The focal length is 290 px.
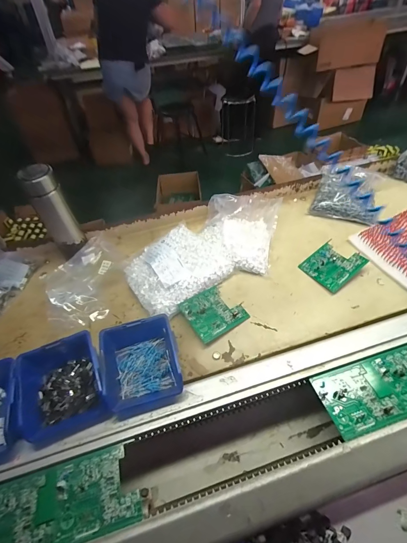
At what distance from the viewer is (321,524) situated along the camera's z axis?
1.237 feet

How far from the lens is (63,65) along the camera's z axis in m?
1.696

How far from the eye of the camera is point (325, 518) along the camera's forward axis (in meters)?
0.382

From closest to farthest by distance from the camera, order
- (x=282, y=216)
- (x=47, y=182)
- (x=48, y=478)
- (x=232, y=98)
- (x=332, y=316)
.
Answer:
(x=48, y=478)
(x=47, y=182)
(x=332, y=316)
(x=282, y=216)
(x=232, y=98)

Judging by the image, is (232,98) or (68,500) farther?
(232,98)

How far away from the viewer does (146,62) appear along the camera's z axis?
5.320 feet

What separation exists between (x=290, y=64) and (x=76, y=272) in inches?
98.32

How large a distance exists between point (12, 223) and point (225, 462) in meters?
1.316

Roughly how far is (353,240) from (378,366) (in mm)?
289

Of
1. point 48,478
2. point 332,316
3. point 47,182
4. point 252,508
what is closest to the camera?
point 252,508

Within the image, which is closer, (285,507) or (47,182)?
(285,507)

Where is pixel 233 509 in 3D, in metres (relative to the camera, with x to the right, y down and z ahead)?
(0.037, 0.294, 0.354)

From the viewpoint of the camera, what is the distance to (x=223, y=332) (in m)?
0.530

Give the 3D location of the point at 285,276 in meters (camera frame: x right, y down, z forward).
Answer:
(0.175, 0.011, 0.610)

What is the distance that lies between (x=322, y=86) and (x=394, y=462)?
2.666m

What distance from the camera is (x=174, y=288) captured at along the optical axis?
55.8 cm

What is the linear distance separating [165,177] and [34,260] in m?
1.002

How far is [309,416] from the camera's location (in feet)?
1.695

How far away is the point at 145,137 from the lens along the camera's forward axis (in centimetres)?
189.3

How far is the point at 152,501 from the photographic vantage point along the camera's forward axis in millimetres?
451

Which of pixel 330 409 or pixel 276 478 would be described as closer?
pixel 276 478

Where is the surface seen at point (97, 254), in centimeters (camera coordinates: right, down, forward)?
(-21.8, -3.5, 58.7)

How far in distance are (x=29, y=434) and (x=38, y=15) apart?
2106 mm
